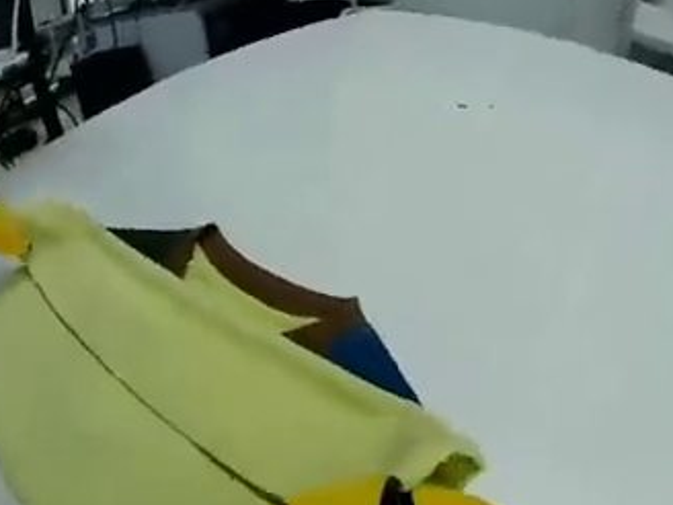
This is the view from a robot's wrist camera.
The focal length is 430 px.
What's the depth to the point at (394,163), in metres? Roughly is fine.
=> ~0.36m
What's the distance from my viewpoint to the point at (470,296), in metres? Roughly is fine.
=> ~0.24m
Calculate the distance from the point at (394,163) to the point at (421,386). Measure in metres. Roughly is fine.
=> ~0.21m
Let me know the depth of the point at (581,304). Measure in metres. Roughly is fine.
=> ~0.22m
Along the viewing direction, how far away is the point at (380,444), in metres? Roughly is fine.
=> ~0.15m
